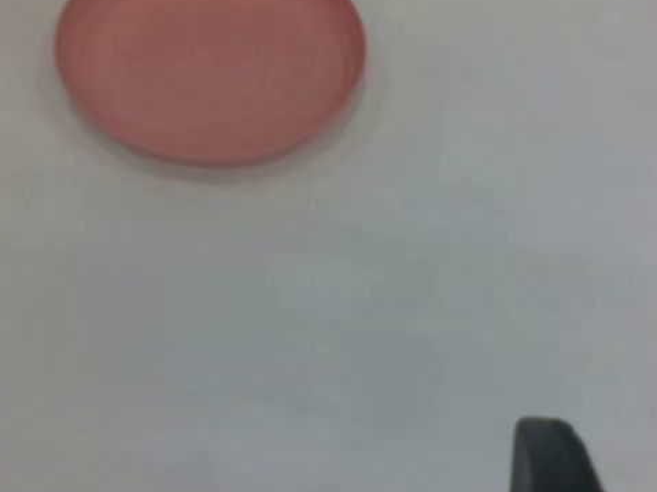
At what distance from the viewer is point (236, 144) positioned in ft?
1.750

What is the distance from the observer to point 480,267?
50.0cm

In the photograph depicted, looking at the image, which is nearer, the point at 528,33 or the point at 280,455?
the point at 280,455

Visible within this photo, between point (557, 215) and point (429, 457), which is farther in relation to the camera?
point (557, 215)

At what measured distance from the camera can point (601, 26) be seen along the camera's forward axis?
2.023 ft

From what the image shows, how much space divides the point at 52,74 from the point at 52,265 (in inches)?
5.76

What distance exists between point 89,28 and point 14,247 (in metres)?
0.173

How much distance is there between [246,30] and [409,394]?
28.4cm

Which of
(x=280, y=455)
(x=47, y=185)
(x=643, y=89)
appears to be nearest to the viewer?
(x=280, y=455)

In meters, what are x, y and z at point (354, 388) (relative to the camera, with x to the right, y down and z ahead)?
(0.014, 0.078, 0.454)

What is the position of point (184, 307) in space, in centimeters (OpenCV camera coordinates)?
(-8.2, 3.5, 47.3)

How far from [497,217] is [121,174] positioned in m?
0.234

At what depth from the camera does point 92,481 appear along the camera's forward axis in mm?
419

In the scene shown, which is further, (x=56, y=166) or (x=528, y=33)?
(x=528, y=33)

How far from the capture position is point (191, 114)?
1.784 ft

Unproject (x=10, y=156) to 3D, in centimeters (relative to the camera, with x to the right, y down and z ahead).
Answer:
(-19.5, -5.5, 52.0)

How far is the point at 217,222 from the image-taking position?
505 millimetres

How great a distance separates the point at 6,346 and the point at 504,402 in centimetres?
27.2

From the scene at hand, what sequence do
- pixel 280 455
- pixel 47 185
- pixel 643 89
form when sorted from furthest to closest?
pixel 643 89 > pixel 47 185 > pixel 280 455

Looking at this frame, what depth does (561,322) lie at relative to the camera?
0.484m

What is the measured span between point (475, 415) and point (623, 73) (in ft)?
0.943

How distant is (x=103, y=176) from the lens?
1.696ft

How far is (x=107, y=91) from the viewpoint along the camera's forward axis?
549 mm
